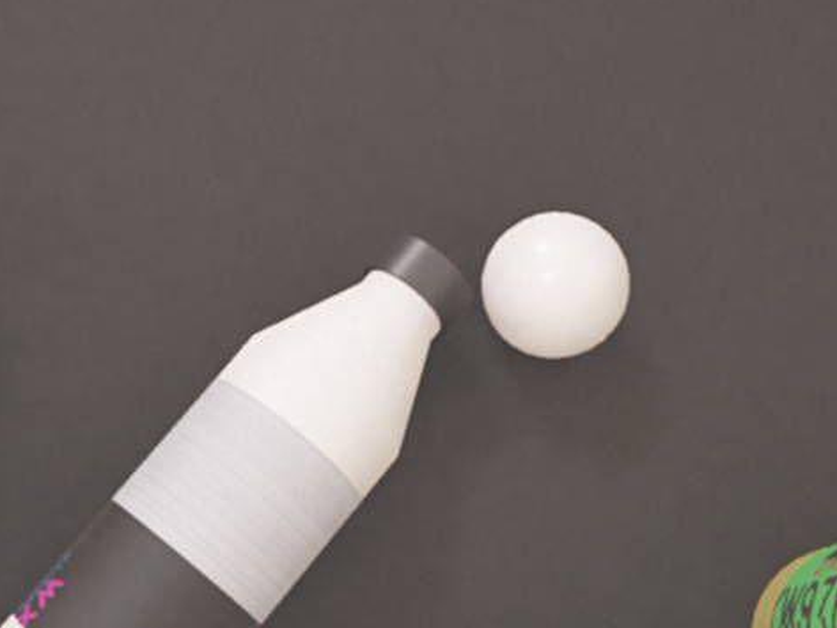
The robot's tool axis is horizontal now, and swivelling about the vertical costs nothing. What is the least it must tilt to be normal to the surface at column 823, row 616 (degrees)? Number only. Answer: 0
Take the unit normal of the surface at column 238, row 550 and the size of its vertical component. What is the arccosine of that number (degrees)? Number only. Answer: 27
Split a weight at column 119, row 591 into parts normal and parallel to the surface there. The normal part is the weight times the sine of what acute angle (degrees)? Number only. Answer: 81
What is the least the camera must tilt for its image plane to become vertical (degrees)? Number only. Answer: 71
